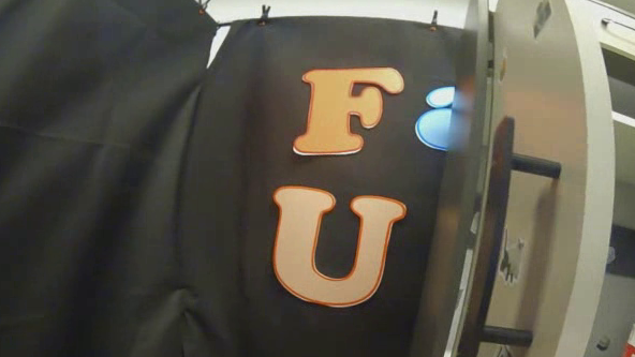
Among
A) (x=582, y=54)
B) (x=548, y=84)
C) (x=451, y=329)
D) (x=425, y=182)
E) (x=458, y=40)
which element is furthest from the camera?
(x=458, y=40)

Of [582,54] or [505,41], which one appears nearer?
[582,54]

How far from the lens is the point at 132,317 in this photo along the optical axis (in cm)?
64.6

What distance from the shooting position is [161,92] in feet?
2.598

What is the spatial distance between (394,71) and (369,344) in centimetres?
81.6

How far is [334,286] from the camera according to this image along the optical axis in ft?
2.501

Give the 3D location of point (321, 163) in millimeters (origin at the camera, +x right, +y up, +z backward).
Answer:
(8, 43, -857)

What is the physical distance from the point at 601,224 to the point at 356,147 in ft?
2.467

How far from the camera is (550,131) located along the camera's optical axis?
159 mm

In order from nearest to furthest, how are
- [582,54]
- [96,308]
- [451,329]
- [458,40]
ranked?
[582,54] → [451,329] → [96,308] → [458,40]

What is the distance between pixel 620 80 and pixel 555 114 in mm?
529

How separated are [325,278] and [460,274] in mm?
491

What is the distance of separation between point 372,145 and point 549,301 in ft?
2.428

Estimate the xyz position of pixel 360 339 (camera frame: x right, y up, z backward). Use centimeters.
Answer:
(9.6, -42.7, -71.8)

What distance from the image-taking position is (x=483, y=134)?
1.159 feet

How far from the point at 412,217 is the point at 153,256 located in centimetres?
62.0

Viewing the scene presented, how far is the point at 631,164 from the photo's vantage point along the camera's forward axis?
0.445 metres

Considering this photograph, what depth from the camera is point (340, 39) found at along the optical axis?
0.991 metres

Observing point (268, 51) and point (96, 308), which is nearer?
point (96, 308)

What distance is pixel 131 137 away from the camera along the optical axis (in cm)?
69.6

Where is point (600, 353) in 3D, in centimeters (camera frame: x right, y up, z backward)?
(58.9, -37.5, -44.1)

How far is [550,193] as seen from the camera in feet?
0.482

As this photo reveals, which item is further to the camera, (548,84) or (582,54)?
(548,84)
